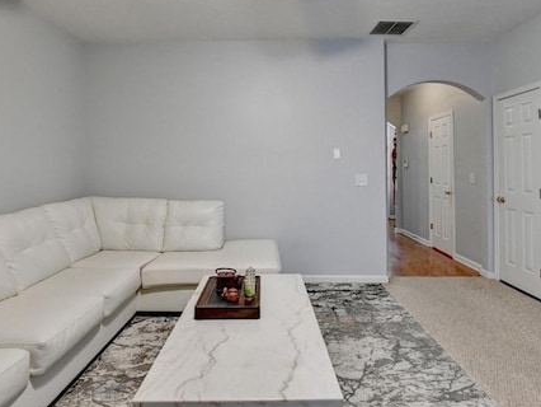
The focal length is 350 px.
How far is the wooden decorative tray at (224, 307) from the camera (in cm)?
182.6
